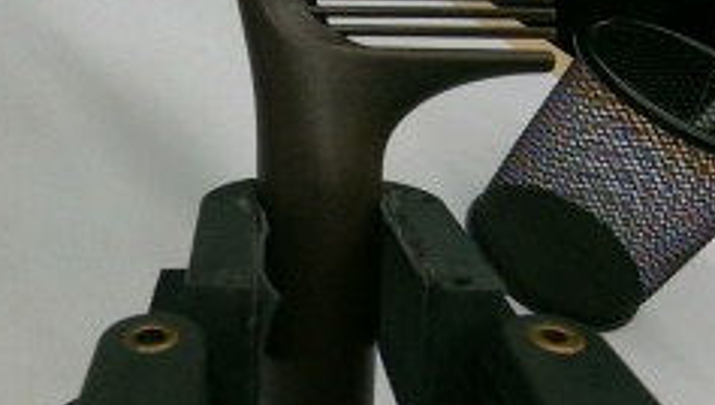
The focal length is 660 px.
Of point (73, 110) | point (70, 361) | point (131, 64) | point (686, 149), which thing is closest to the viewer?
point (70, 361)

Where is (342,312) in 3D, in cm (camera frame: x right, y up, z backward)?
(-0.2, -1.4, -8.6)

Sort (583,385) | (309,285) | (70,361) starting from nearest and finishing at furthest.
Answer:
(583,385), (309,285), (70,361)

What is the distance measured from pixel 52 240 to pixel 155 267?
3.7cm

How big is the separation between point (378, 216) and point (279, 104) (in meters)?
0.019

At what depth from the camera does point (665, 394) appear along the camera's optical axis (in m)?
0.282

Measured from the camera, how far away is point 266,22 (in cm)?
7.8

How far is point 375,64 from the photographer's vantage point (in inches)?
3.18

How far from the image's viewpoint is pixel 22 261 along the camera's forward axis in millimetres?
209

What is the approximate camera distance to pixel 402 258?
77 millimetres

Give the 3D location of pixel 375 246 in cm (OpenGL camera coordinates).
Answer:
(0.2, -0.6, -8.6)

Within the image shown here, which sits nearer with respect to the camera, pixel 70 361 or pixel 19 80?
pixel 70 361

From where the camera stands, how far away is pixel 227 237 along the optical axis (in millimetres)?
76

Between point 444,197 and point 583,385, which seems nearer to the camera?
point 583,385

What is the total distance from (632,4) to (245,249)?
193.1cm

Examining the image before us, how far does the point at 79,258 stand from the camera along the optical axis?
0.219 metres

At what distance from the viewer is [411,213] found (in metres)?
0.085

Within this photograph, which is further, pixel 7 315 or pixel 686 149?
pixel 686 149

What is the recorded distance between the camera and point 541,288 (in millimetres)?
281

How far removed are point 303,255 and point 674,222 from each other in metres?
0.205

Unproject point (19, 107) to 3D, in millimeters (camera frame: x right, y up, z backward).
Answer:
(-143, 40, -259)

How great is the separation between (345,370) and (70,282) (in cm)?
15.5

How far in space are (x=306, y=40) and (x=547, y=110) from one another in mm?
210
